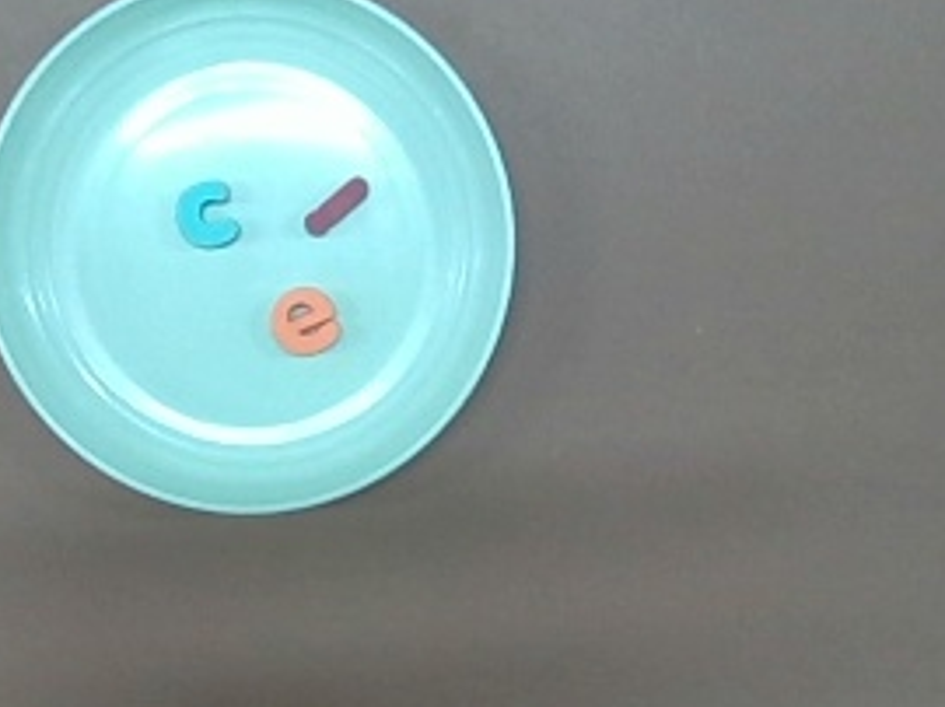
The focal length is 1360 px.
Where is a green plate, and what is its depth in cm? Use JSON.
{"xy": [271, 89], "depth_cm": 50.6}
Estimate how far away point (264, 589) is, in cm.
54.5
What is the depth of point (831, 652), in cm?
54.5
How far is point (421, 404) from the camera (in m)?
0.51
